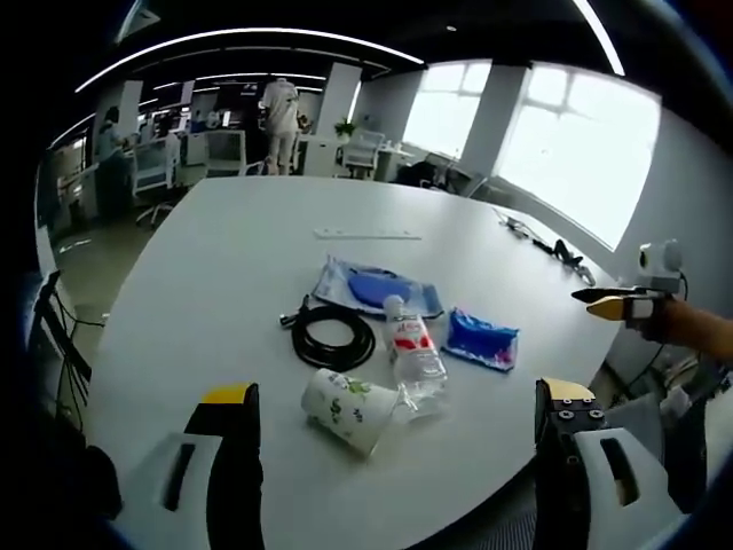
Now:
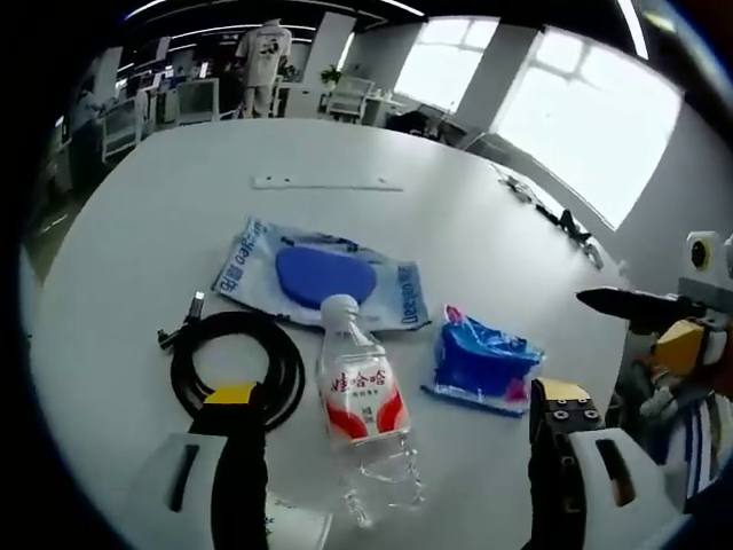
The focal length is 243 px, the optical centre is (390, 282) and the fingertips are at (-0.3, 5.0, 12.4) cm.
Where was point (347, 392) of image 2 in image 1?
[405, 332]
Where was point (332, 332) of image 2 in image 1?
[391, 317]
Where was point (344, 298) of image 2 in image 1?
[396, 297]
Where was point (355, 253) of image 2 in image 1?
[395, 279]
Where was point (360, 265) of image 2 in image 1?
[399, 285]
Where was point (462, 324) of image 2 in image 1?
[464, 317]
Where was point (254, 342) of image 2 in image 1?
[343, 323]
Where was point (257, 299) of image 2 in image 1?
[342, 300]
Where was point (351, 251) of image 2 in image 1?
[392, 278]
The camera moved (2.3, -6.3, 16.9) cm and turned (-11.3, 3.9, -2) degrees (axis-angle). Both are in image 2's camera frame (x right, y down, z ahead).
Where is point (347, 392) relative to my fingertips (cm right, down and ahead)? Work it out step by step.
In image 1: (405, 332)
Lens distortion: too large to triangulate
Estimated depth ~ 13.1 cm
Right of the camera ~ -2.5 cm
Down from the camera ~ 6.5 cm
Offset = (right, down, depth) - fingertips = (-2.5, 6.5, 13.1) - (-0.3, 5.0, 12.4) = (-2.2, 1.5, 0.7) cm
Would the fingertips close on that exact spot? maybe
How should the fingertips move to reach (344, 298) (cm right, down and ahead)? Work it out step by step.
In image 1: (396, 297)
Lens distortion: small
With the camera's turn undone = (396, 297) rotated by (11.3, -3.9, 2) degrees = (380, 249)
Shift in y = 249 - 298 = -49 px
Pixels from centre = 249 - 282 = -33 px
Depth = (focal length * move down - pixels from centre * move ahead) / shift = (243 * (-6.3) - (-33) * 16.9) / (-49) = (-1530.9 - (-557.7)) / (-49) = -973.2 / (-49) = 19.9 cm
Right of the camera = (x - centre x) * depth / focal length = (344 - 390) * 19.9 / 243 = -3.8 cm
Down from the camera = (y - centre y) * depth / focal length = (298 - 282) * 19.9 / 243 = 1.3 cm
Offset = (right, down, depth) - fingertips = (-3.8, 1.3, 19.9) - (-0.3, 5.0, 12.4) = (-3.5, -3.7, 7.5) cm
Would the fingertips close on that exact spot? no
